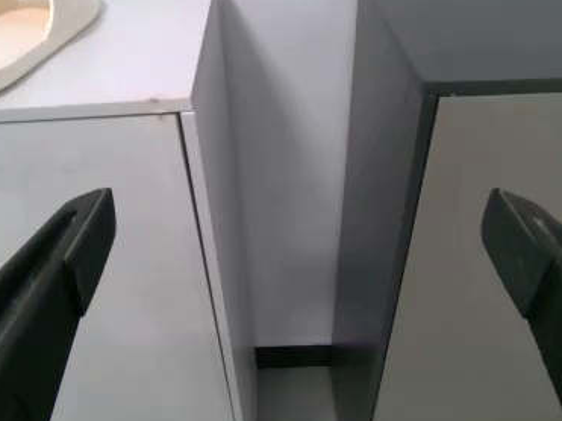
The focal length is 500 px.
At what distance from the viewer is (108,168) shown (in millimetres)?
446

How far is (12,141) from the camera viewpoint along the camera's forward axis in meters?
0.422

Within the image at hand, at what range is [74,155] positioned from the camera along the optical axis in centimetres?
43.4

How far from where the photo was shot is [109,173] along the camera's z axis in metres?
0.450

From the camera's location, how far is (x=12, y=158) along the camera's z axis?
0.434 m

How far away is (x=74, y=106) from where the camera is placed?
0.401 meters

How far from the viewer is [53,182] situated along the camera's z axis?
0.455m

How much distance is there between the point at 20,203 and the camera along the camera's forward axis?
470mm

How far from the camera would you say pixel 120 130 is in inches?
16.54
